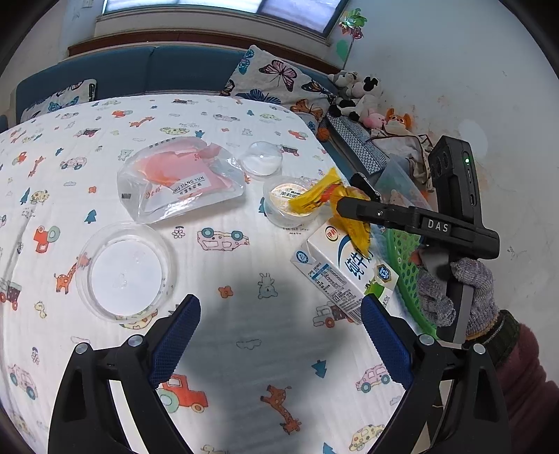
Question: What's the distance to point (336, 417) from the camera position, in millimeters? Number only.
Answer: 144

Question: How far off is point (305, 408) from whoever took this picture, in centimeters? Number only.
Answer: 14.4

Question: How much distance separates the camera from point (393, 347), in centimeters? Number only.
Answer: 7.1

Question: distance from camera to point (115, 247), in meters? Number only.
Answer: 0.164

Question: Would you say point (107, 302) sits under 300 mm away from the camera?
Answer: yes

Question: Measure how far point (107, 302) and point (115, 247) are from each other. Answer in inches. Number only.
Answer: 2.2

